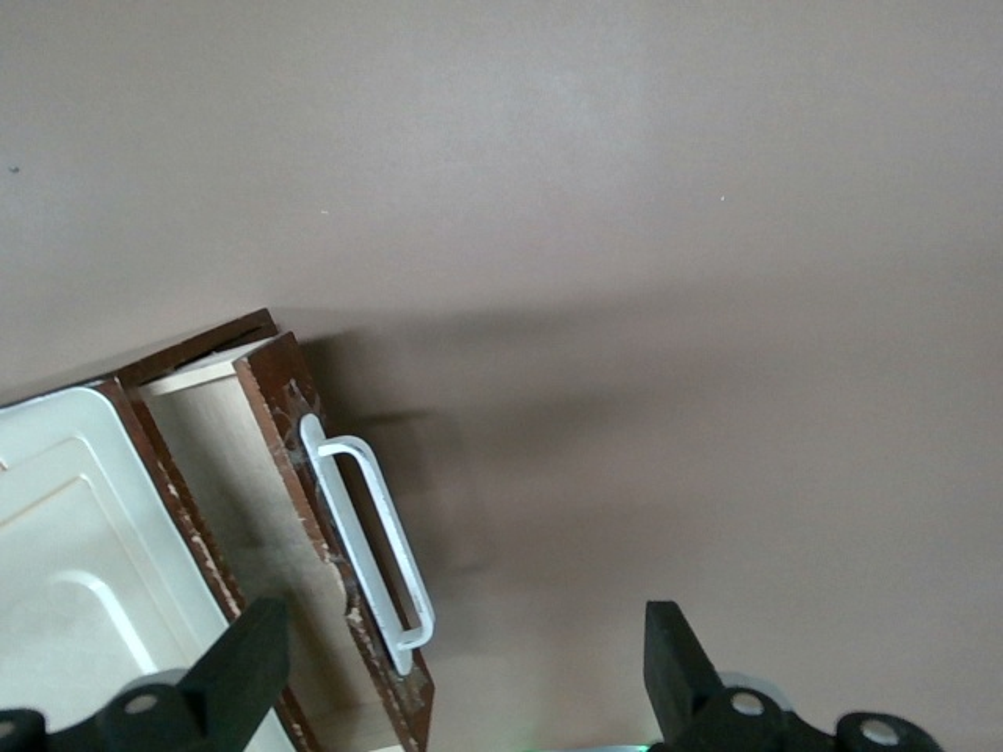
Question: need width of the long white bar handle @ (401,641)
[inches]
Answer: 1.6 inches

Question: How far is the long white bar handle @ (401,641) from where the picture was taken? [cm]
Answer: 44.3 centimetres

